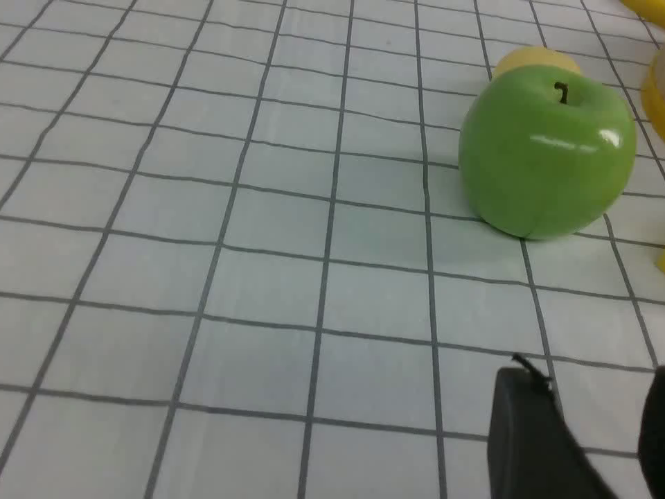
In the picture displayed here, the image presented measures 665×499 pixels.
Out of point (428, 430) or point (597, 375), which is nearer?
point (428, 430)

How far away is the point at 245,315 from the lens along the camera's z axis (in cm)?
25.7

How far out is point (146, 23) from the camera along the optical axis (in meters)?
0.404

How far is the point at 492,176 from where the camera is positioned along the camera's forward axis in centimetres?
28.4

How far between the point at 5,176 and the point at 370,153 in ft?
0.586

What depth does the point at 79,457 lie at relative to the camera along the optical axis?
210 millimetres

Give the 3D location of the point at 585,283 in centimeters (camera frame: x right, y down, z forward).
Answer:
(12.1, 1.6, 29.5)

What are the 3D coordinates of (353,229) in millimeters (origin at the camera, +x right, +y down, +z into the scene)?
(10, -10, 300)

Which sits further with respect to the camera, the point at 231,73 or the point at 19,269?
the point at 231,73

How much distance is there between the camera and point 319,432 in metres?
0.226

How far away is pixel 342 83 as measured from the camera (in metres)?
0.388

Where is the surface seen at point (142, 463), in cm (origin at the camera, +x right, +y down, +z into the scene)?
(-6.3, 7.1, 21.1)

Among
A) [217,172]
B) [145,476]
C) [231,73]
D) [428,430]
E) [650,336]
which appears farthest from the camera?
[231,73]

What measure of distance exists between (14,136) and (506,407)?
29.1 centimetres

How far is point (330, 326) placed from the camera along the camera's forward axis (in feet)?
0.849

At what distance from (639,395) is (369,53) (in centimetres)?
27.1

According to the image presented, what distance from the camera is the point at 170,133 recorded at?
33.1cm

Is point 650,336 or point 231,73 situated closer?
point 650,336

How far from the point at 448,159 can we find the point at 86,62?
213 millimetres

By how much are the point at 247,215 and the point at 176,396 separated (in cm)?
9.9

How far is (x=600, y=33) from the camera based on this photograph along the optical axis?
490mm

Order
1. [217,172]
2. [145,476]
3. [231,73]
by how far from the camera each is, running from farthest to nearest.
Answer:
[231,73] > [217,172] > [145,476]

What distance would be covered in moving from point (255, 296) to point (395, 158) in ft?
0.409
